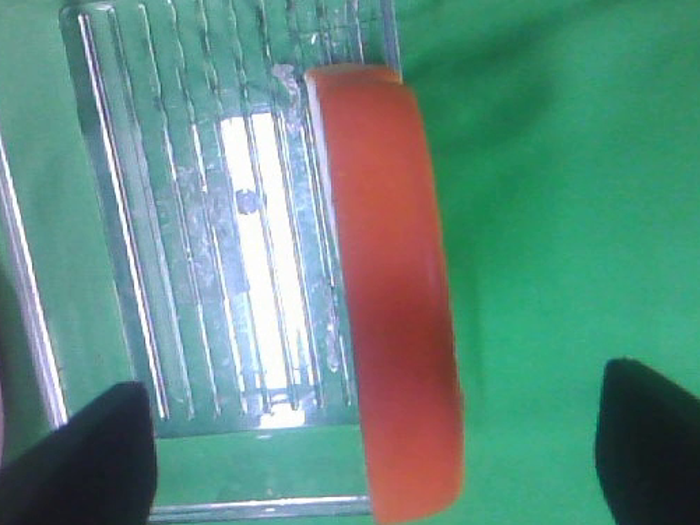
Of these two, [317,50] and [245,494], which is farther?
[245,494]

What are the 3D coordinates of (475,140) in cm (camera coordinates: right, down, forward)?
(4.6, -4.5, 25.5)

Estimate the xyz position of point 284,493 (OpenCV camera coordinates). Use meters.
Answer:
(-0.027, 0.097, 0.299)

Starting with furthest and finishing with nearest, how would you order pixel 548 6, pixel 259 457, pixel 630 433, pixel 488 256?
pixel 259 457 > pixel 488 256 > pixel 548 6 > pixel 630 433

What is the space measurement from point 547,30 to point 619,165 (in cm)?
5.5

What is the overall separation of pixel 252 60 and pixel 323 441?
0.155 metres

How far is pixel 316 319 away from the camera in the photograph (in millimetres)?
276

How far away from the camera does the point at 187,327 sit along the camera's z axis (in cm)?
28.3

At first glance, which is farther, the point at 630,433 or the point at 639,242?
the point at 639,242

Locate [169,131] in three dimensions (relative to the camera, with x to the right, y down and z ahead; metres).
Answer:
(-0.069, -0.050, 0.268)

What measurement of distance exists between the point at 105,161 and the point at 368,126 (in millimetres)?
178

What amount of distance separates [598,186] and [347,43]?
10.5 centimetres

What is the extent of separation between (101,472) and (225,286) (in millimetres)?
179

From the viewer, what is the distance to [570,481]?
28.1 centimetres

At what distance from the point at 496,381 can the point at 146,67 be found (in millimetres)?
181

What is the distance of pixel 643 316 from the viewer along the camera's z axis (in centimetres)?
26.2

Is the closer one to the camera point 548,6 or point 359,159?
point 359,159

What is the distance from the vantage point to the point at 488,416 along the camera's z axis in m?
0.280

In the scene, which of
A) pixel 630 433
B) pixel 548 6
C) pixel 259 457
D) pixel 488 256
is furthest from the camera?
pixel 259 457

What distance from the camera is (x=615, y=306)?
26.3 cm

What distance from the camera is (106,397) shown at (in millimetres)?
111

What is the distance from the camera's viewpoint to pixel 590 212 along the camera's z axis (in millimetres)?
256

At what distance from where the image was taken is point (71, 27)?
0.860ft
